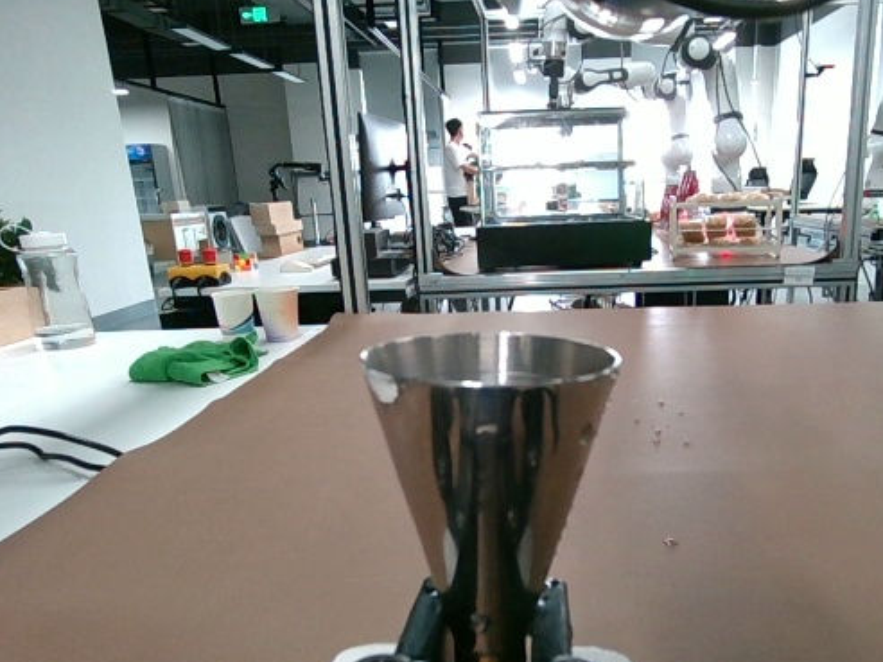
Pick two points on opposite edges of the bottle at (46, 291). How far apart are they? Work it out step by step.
Physical span ≈ 8.3 cm
Edge pixels: (29, 296), (78, 284)
Span in the image = √((78 - 29)² + (296 - 284)²) = 50 px
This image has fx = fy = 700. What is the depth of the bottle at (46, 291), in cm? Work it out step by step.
Distance from the camera = focal length · physical span / span in the image = 700 · 8.3 / 50 = 116.2 cm
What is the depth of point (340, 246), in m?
1.27
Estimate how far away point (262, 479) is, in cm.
58.8
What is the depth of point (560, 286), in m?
1.83
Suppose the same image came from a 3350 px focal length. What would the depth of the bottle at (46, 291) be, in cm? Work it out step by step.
Distance from the camera = focal length · physical span / span in the image = 3350 · 8.3 / 50 = 556.1 cm
